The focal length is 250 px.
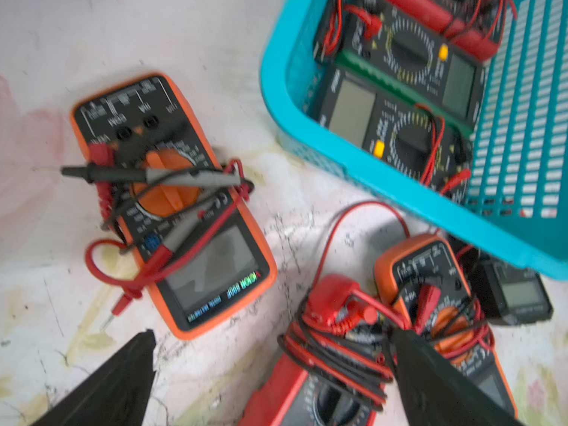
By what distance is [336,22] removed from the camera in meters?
0.24

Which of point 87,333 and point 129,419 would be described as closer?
point 129,419

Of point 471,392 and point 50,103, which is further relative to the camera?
point 50,103

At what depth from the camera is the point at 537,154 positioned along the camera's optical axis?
23.3cm

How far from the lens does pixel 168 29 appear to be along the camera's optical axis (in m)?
0.21

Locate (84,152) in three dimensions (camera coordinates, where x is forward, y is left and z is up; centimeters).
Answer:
(16.3, 13.4, 3.8)

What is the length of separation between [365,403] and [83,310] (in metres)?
0.21

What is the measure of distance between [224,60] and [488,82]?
30.0 cm

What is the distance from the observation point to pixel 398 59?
0.809ft

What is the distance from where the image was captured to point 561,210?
0.21m

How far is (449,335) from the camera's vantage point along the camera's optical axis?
0.22 meters

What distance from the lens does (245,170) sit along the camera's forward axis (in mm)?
225

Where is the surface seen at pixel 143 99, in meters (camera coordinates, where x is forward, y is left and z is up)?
(0.173, 0.100, 0.075)

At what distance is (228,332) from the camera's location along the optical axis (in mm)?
213

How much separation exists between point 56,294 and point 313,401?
7.61 inches

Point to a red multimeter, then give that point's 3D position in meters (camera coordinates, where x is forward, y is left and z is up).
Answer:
(309, 393), at (0.173, -0.016, -0.112)

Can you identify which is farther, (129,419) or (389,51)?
(389,51)

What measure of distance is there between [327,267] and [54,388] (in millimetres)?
223
